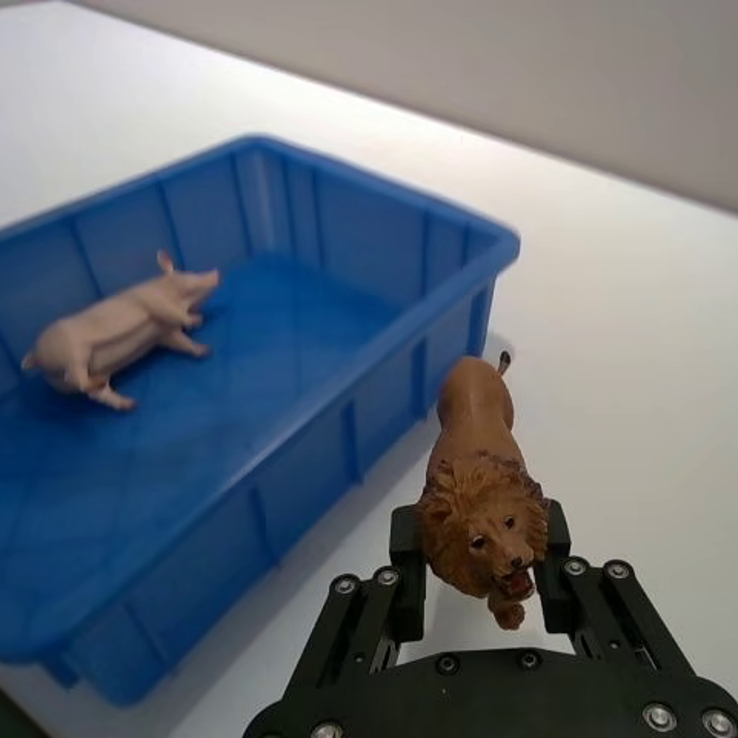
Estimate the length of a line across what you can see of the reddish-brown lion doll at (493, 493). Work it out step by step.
Physical size ≈ 3.1 cm
Edge pixels: (422, 493), (541, 493)
Size in pixels = 541 − 422 = 119 px
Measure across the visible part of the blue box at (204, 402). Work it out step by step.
Physical size ≈ 17.9 cm
Edge pixels: (24, 222), (320, 517)
Size in pixels = √((320 − 24)² + (517 − 222)²) = 418 px
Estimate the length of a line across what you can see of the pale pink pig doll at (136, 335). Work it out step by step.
Physical size ≈ 9.1 cm
Edge pixels: (57, 389), (218, 281)
Size in pixels = √((218 − 57)² + (389 − 281)²) = 194 px
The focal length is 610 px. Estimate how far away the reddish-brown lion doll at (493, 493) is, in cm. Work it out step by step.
Depth = focal length × physical size ÷ size in pixels = 610 × 3.1 ÷ 119 = 15.9 cm
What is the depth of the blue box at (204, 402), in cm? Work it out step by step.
Depth = focal length × physical size ÷ size in pixels = 610 × 17.9 ÷ 418 = 26.1 cm
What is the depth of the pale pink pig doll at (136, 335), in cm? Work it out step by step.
Depth = focal length × physical size ÷ size in pixels = 610 × 9.1 ÷ 194 = 28.6 cm
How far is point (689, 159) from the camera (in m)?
0.473
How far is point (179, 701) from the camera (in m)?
0.191
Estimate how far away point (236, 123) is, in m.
0.522
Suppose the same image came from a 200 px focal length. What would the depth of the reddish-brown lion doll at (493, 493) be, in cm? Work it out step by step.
Depth = focal length × physical size ÷ size in pixels = 200 × 3.1 ÷ 119 = 5.2 cm
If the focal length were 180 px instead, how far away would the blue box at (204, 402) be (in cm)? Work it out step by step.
Depth = focal length × physical size ÷ size in pixels = 180 × 17.9 ÷ 418 = 7.7 cm
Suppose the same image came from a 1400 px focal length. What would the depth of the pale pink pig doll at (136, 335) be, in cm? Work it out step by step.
Depth = focal length × physical size ÷ size in pixels = 1400 × 9.1 ÷ 194 = 65.7 cm
